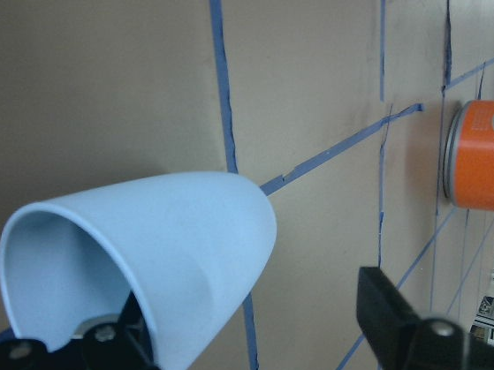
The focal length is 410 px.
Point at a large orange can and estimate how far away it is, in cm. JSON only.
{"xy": [475, 177], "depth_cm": 62.7}
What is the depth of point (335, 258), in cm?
39.2
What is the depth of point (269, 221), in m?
0.193
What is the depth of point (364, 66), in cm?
38.4
